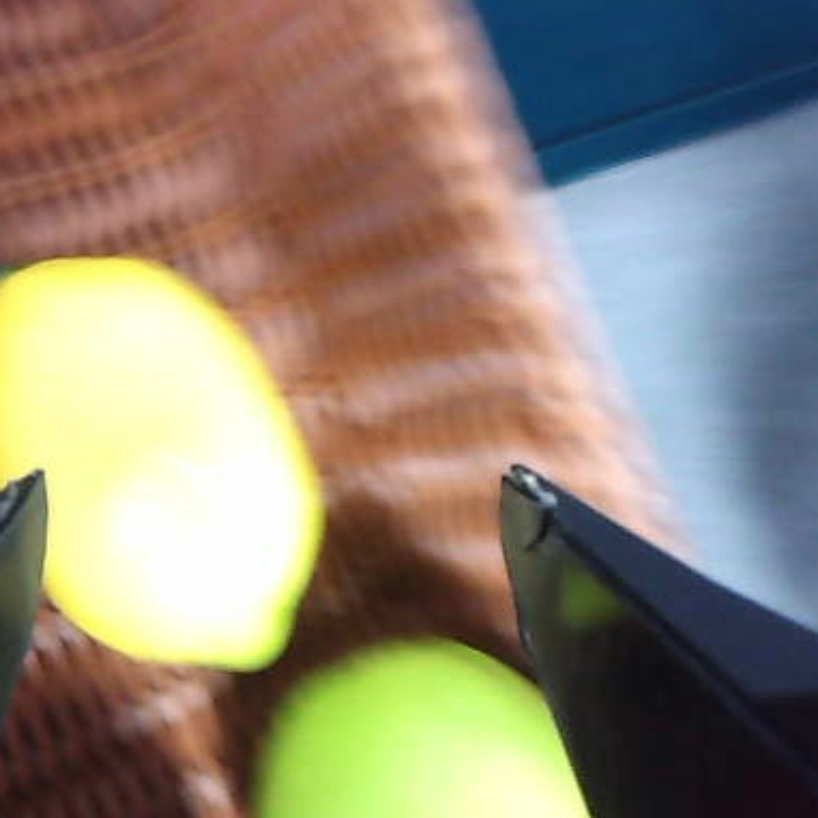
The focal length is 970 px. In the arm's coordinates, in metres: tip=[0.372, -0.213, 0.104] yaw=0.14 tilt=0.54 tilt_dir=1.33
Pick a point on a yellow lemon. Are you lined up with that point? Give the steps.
Yellow lemon: at (142, 462)
Going straight down, the gripper lands at: (237, 489)
Error right in the image: about -0.016 m
Error up in the image: about 0.004 m
Image right, in the arm's axes = (cos(yaw), sin(yaw)) = (cos(0.14), sin(0.14)) = (0.990, 0.140)
Image up, in the arm's axes = (-sin(yaw), cos(yaw)) = (-0.140, 0.990)
Move = error right * image right + error up * image up = -0.016 * (0.990, 0.140) + 0.004 * (-0.140, 0.990) = (-0.016, 0.002) m
Goal = tip + move = (0.372, -0.213) + (-0.016, 0.002) = (0.356, -0.211) m
Distance to move = sqrt((-0.016)^2 + 0.002^2) = 0.016 m
Lined up (within 0.02 m)? 0.016 < 0.02, so yes
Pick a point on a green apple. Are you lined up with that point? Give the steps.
Green apple: at (424, 735)
Going straight down, the gripper lands at: (237, 489)
Error right in the image: about 0.032 m
Error up in the image: about -0.041 m
Image right, in the arm's axes = (cos(yaw), sin(yaw)) = (cos(0.14), sin(0.14)) = (0.990, 0.140)
Image up, in the arm's axes = (-sin(yaw), cos(yaw)) = (-0.140, 0.990)
Move = error right * image right + error up * image up = 0.032 * (0.990, 0.140) + (-0.041) * (-0.140, 0.990) = (0.037, -0.036) m
Goal = tip + move = (0.372, -0.213) + (0.037, -0.036) = (0.409, -0.249) m
Distance to move = sqrt(0.037^2 + (-0.036)^2) = 0.052 m
Lined up (within 0.02 m)? 0.052 >= 0.02, so no
